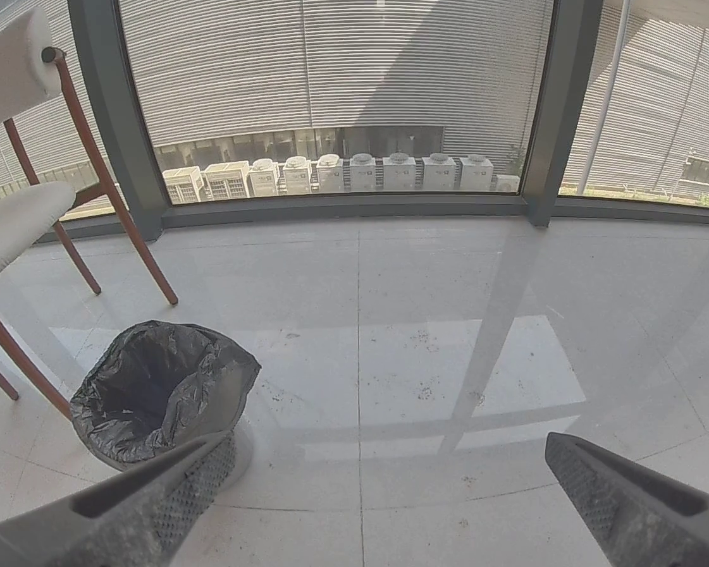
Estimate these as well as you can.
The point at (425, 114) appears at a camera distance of 39.6 inches.
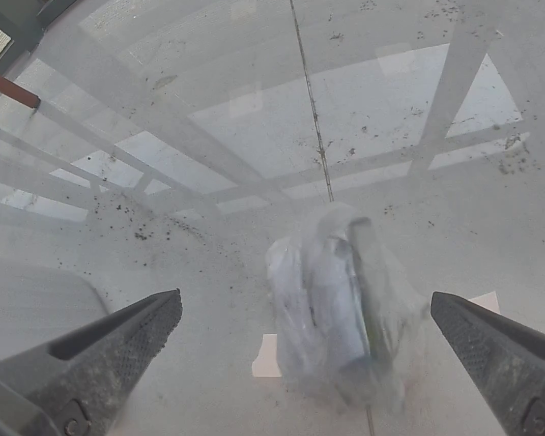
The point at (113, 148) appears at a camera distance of 10.9 inches.
